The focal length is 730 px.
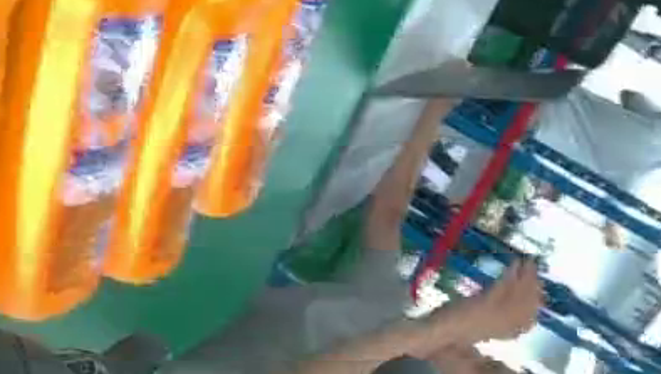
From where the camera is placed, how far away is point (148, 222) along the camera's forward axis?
1.486ft

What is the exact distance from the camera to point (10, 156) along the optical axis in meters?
0.33

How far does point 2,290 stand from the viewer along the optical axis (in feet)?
1.18

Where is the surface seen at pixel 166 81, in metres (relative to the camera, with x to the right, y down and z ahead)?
(-0.094, -0.060, 0.408)

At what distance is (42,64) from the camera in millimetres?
309

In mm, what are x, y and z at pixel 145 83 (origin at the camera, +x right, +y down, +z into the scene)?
(-94, -53, 360)

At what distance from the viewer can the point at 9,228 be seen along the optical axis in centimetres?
34.4

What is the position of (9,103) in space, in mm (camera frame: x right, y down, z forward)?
(-148, -39, 320)

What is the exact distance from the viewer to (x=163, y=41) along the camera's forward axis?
397mm

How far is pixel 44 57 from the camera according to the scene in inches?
12.10

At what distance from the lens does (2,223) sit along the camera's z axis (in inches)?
13.50

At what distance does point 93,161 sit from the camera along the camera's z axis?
0.35 meters
